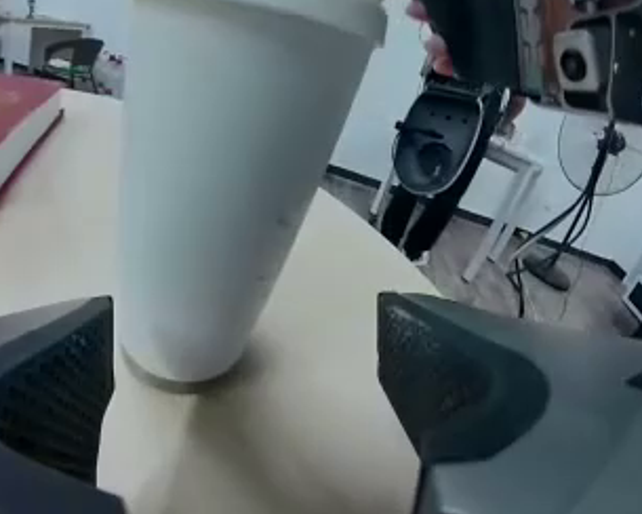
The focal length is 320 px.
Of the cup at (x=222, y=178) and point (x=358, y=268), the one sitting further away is point (x=358, y=268).
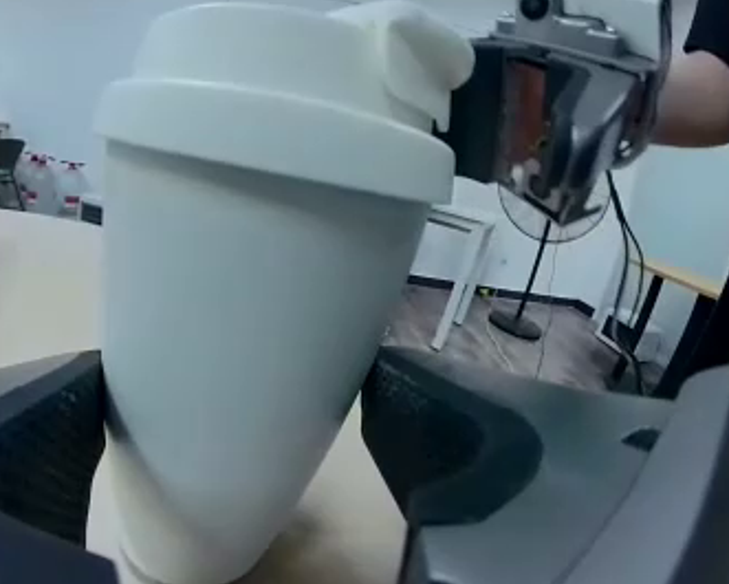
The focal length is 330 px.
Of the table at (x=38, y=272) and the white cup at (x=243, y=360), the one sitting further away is the table.
